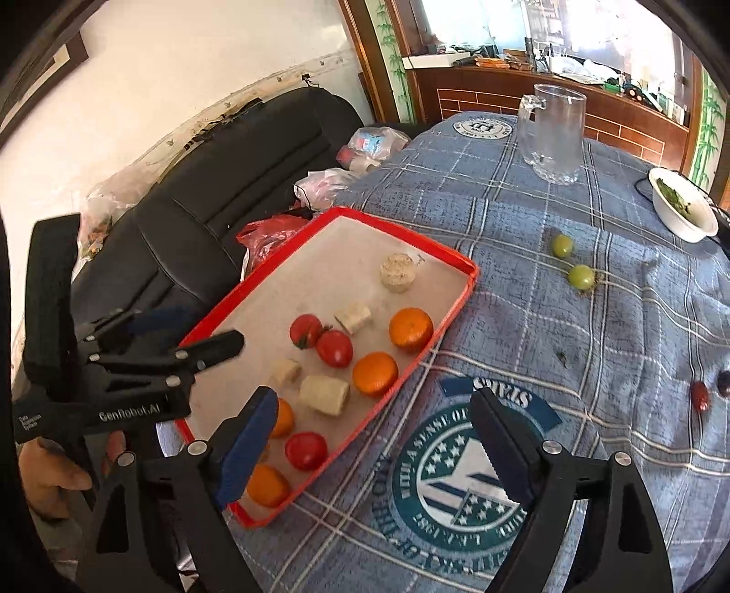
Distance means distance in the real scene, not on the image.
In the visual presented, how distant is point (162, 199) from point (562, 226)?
103.5 centimetres

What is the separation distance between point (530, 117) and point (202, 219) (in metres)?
0.932

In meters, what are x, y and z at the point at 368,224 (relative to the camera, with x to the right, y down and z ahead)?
(-0.004, -0.104, 0.318)

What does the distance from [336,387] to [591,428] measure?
0.207m

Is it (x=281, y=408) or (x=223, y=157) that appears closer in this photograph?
(x=281, y=408)

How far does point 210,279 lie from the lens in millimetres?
812

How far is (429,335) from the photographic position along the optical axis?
21.8cm

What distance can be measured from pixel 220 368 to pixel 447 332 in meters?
0.233

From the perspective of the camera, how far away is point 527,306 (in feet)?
0.771

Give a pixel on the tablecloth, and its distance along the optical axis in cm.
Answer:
[570,319], 20.8 cm

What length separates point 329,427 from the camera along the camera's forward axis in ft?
0.696

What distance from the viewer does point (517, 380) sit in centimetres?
20.0

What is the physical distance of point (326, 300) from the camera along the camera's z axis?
287 millimetres

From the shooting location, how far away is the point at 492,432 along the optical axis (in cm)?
8.4

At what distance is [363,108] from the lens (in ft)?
4.301

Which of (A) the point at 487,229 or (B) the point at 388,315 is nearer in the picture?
(B) the point at 388,315

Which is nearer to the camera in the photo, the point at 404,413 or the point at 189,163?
the point at 404,413

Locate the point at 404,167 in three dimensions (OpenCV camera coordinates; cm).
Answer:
(5.5, -24.1, 41.5)
